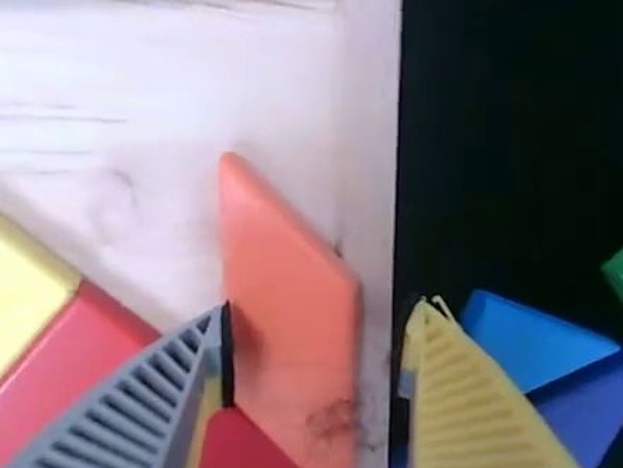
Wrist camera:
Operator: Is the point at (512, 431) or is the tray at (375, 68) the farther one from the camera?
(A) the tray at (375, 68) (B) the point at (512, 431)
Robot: (A) the tray at (375, 68)
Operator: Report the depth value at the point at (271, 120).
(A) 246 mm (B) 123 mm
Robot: (B) 123 mm
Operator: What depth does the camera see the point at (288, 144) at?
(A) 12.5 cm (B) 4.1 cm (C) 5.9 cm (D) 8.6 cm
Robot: (A) 12.5 cm
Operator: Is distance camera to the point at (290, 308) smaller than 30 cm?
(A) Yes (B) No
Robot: (A) Yes
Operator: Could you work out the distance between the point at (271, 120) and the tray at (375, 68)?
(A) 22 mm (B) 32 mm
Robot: (A) 22 mm
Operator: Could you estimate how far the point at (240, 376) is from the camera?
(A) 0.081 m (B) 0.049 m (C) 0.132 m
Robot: (C) 0.132 m
